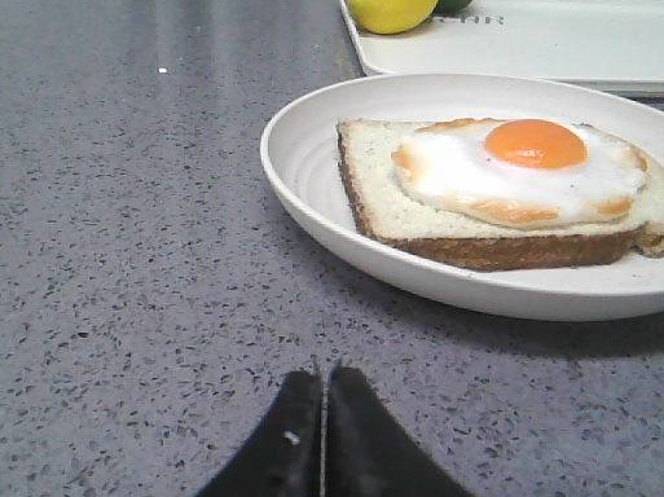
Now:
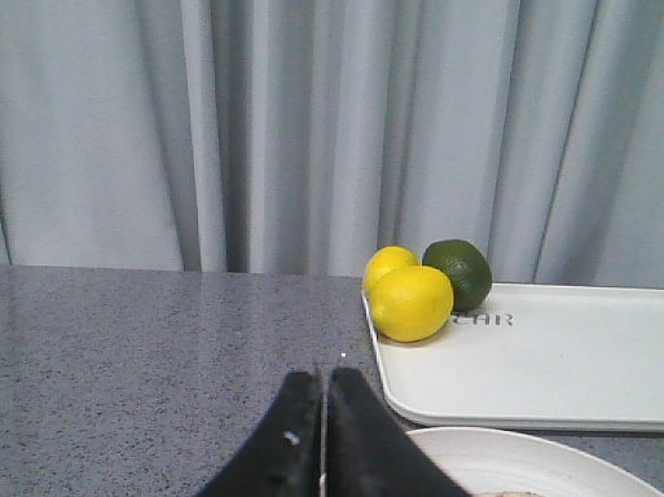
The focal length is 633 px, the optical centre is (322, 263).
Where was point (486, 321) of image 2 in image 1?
[475, 21]
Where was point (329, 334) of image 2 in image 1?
[302, 30]
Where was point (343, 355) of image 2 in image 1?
[316, 46]
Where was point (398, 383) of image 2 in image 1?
[376, 59]
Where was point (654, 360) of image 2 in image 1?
[654, 48]
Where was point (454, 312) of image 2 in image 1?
[440, 11]
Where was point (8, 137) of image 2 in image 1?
out of view
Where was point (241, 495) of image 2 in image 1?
on the gripper
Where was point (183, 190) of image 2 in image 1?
out of view
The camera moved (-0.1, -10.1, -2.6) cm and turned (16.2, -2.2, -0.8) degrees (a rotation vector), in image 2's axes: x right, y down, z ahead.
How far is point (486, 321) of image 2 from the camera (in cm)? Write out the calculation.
In image 1: (475, 21)
Lens distortion: small
Without the rotation = (475, 21) rotated by (-16.2, 2.2, 0.8) degrees = (493, 212)
Disparity in y = 212 - 321 = -109 px
Pixels from centre = 212 - 263 = -51 px
Depth = (focal length * move down - pixels from centre * move ahead) / disparity = (633 * (-10.1) - (-51) * (-2.6)) / (-109) = (-6393.3 - 132.6) / (-109) = -6525.9 / (-109) = 59.9 cm
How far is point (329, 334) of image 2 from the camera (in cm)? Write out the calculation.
In image 1: (302, 30)
Lens distortion: small
Without the rotation = (302, 30) rotated by (-16.2, 2.2, 0.8) degrees = (329, 219)
Disparity in y = 219 - 334 = -115 px
Pixels from centre = 219 - 263 = -44 px
Depth = (focal length * move down - pixels from centre * move ahead) / disparity = (633 * (-10.1) - (-44) * (-2.6)) / (-115) = (-6393.3 - 114.4) / (-115) = -6507.7 / (-115) = 56.6 cm
